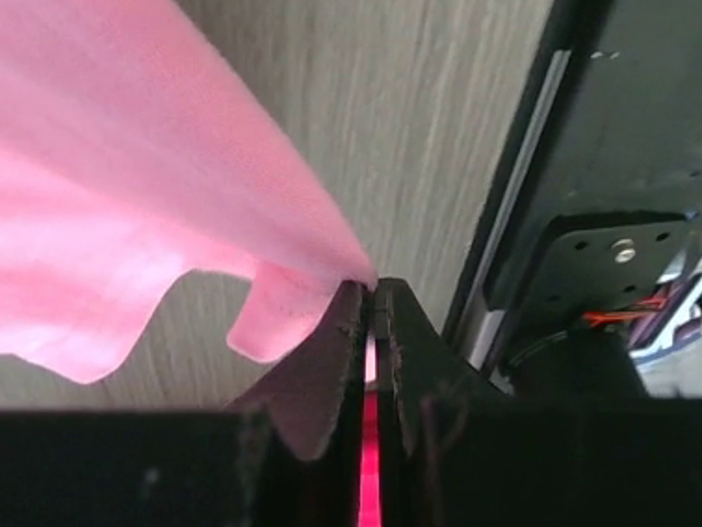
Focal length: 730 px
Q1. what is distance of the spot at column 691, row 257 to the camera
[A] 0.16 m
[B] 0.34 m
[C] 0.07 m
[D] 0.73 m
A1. B

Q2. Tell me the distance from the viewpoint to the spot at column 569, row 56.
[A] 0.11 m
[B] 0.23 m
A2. B

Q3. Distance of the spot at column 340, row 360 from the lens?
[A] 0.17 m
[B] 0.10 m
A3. B

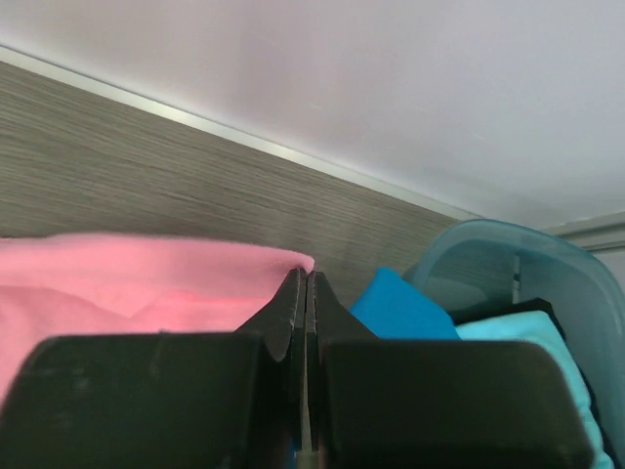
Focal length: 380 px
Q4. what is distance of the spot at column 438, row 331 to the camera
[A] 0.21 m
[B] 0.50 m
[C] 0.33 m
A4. A

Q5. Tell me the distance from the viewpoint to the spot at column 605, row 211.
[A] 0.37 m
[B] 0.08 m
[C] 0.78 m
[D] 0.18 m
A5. A

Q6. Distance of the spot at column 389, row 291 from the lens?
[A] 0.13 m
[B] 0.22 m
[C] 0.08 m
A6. B

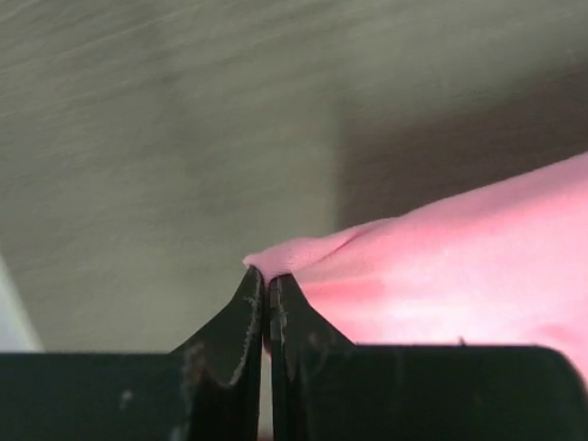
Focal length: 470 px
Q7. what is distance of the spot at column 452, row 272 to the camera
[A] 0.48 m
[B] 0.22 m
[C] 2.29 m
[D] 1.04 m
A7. B

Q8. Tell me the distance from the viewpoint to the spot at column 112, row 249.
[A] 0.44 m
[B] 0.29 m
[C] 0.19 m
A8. B

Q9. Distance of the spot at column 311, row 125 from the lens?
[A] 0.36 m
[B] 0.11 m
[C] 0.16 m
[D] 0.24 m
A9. D

